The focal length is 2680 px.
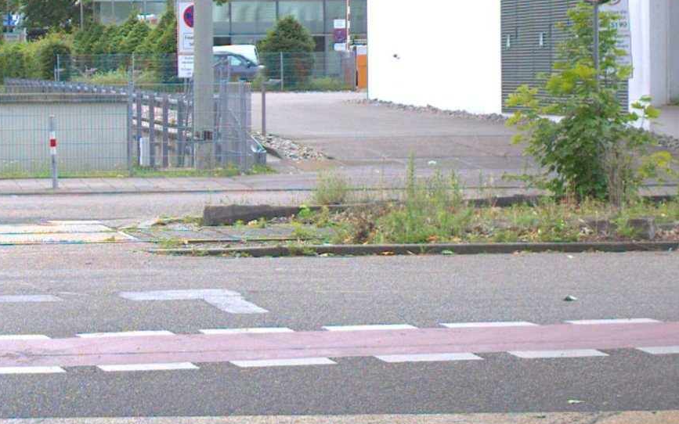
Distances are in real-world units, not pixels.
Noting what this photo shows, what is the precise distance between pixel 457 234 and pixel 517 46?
34266 millimetres

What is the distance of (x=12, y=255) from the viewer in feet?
71.9

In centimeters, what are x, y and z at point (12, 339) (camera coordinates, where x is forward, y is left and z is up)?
(1492, 182, -71)

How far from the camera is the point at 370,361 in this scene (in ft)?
45.6

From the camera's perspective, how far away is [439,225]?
74.9 ft

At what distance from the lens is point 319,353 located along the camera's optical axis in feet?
46.8

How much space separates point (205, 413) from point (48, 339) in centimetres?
316

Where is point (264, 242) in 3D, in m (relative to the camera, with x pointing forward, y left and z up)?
(23.84, 0.67, -0.28)

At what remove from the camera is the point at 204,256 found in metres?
21.6

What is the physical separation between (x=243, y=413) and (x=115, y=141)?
3080cm

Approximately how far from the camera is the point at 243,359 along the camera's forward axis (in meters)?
14.1

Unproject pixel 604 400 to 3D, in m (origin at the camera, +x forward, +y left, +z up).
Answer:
(12.56, -1.22, -0.87)

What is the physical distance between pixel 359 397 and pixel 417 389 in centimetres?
45

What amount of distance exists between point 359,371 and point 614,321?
9.30 feet

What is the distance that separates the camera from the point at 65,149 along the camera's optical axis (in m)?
42.4

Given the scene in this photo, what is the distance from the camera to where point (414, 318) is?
52.8 feet

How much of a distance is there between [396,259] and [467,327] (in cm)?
589

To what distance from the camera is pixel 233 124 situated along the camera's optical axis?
127ft
